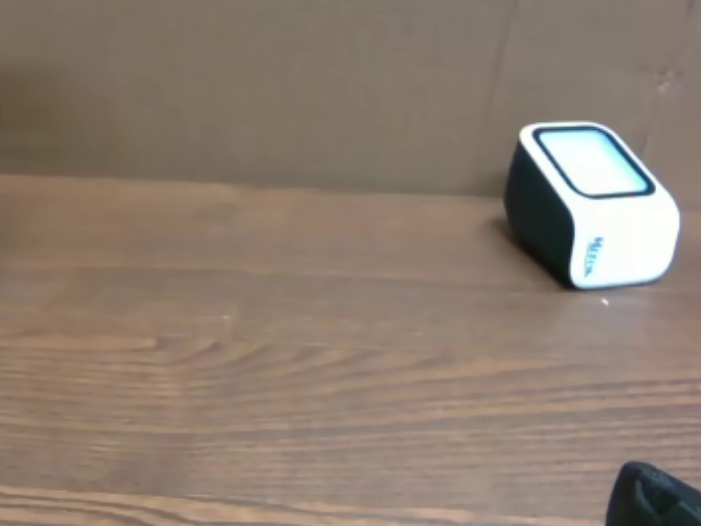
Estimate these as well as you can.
* **viewer distance to point (70, 214) (metres):** 0.531
* **viewer distance to point (299, 129) (metres):** 0.614
* **viewer distance to point (630, 350) (metres):** 0.441
* **viewer distance to point (206, 291) (metres):** 0.447
* **viewer distance to point (16, 317) (metres):** 0.395
* **viewer distance to point (624, 441) (metres):** 0.365
